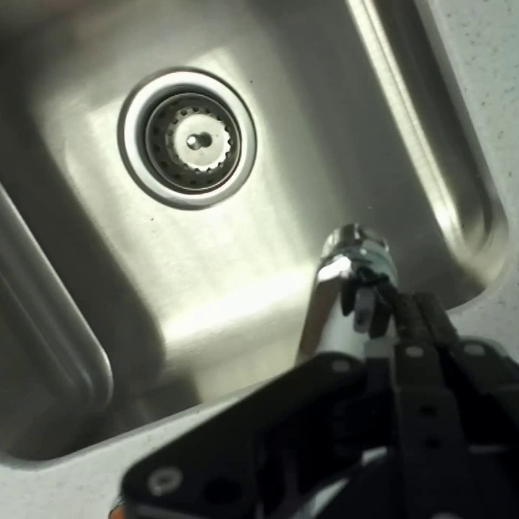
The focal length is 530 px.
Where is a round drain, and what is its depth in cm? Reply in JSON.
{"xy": [187, 132], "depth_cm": 46.3}
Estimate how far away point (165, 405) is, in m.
0.477
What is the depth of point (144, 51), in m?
0.431
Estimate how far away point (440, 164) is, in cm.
41.3
